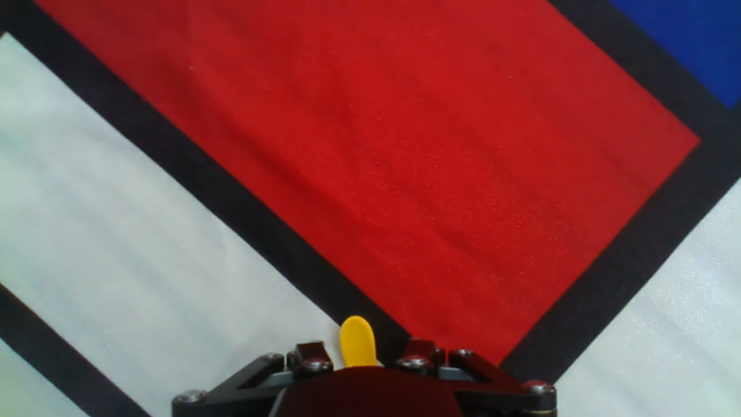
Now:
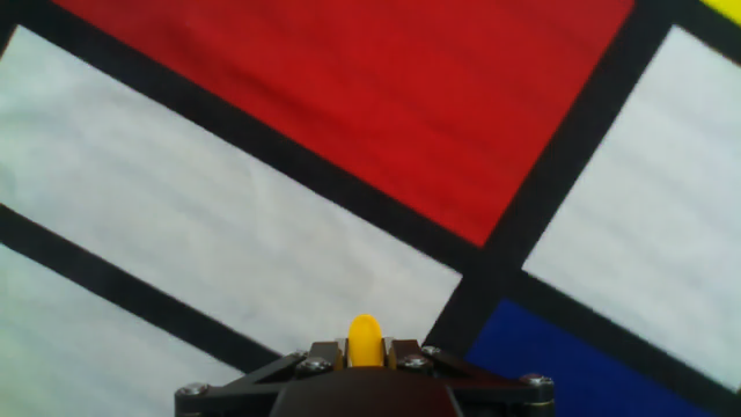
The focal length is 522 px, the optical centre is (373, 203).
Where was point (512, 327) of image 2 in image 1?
out of view
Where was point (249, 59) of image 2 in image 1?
[251, 124]
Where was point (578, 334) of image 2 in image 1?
out of view
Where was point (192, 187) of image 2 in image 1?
[156, 249]
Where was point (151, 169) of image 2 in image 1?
[115, 220]
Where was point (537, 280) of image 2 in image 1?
out of view
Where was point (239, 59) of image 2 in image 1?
[240, 121]
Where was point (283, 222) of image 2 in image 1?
[247, 310]
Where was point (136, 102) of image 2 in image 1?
[116, 144]
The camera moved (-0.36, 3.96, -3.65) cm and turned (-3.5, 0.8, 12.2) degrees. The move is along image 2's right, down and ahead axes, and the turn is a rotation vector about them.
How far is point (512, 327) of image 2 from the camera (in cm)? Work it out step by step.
In image 1: out of view, so can't triangulate
Depth: about 31.5 cm
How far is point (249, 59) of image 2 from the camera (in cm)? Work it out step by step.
In image 1: (251, 124)
Lens distortion: small
With the camera's turn undone = (251, 124) rotated by (3.5, -0.8, -12.2) degrees = (225, 120)
Parallax in y = 120 - 59 = 61 px
Pixels from centre = 120 - 203 = -83 px
Depth = (focal length * move down - pixels from centre * move ahead) / parallax = (522 * 3.96 - (-83) * (-3.65)) / 61 = (2067.12 - 302.95) / 61 = 1764.17 / 61 = 28.9 cm
